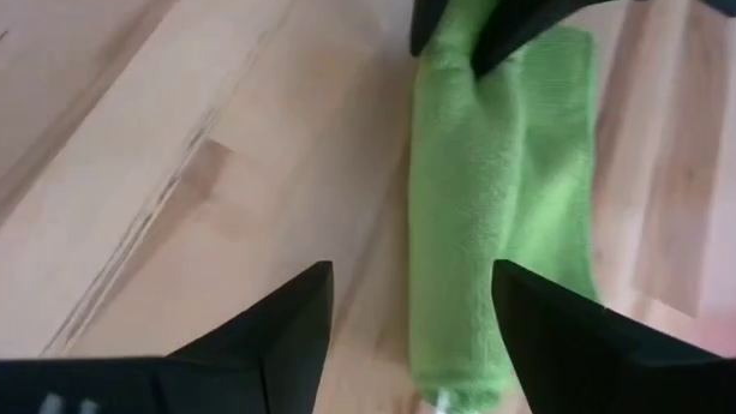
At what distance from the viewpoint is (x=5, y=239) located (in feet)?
0.46

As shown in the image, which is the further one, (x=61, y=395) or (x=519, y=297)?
(x=519, y=297)

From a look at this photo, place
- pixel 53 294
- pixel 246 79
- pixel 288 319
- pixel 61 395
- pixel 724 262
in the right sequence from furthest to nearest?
pixel 724 262 → pixel 246 79 → pixel 53 294 → pixel 288 319 → pixel 61 395

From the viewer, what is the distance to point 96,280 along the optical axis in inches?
5.62

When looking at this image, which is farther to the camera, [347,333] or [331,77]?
[331,77]

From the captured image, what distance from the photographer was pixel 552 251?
18.6cm

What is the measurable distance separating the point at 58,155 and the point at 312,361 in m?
0.14

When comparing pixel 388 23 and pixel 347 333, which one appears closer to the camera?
pixel 347 333

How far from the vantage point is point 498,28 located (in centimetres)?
17.0

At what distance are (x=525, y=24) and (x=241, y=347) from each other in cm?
16.5

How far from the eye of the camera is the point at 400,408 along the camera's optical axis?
6.14 inches

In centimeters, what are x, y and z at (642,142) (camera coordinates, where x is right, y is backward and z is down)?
(16.1, -22.3, -3.8)

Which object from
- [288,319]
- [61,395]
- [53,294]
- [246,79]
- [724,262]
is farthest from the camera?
[724,262]

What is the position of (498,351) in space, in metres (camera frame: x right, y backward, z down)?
(0.050, -0.146, 0.055)

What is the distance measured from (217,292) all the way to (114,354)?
4.0cm

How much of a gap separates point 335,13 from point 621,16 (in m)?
0.19

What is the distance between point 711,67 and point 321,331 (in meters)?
0.32

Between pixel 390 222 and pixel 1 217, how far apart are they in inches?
5.75

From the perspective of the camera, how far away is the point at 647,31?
248mm

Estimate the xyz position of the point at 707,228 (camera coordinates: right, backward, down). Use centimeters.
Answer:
(19.7, -21.9, 1.2)

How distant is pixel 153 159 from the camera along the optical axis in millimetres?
158

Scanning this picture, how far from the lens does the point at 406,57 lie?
0.650 ft

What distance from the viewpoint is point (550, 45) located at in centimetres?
20.4
